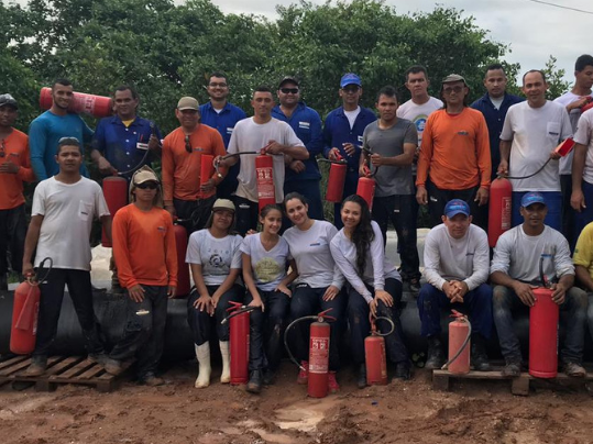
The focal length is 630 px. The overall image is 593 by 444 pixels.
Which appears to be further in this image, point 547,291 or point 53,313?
point 53,313

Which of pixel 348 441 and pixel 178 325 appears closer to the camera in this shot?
pixel 348 441

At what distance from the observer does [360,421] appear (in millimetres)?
4524

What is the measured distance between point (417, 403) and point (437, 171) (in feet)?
7.31

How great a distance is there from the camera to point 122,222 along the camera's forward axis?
5634mm

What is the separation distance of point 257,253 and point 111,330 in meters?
1.59

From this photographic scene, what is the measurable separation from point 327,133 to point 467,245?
2.22m

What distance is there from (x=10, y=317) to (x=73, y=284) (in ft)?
2.95

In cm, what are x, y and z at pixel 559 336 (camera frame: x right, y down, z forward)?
(221, 97, 515)

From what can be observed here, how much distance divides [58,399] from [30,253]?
130 cm

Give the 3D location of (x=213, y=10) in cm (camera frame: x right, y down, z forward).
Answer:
(-275, -711, 2135)

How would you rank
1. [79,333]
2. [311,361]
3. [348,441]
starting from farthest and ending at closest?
[79,333] → [311,361] → [348,441]

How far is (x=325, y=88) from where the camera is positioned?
16.1 m

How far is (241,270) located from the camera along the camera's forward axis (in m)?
5.85

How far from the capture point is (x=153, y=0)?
2152cm

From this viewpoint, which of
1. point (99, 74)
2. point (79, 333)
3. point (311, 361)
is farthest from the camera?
point (99, 74)

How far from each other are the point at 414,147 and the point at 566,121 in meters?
1.41

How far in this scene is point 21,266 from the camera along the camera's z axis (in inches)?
269

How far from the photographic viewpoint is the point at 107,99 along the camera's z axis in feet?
22.3

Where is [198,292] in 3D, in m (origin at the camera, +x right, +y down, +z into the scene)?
(-0.88, 0.64, 5.79)

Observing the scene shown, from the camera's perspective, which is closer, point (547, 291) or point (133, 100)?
point (547, 291)

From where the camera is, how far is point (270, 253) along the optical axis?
5.76 m

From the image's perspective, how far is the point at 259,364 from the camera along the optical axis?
5.45 metres
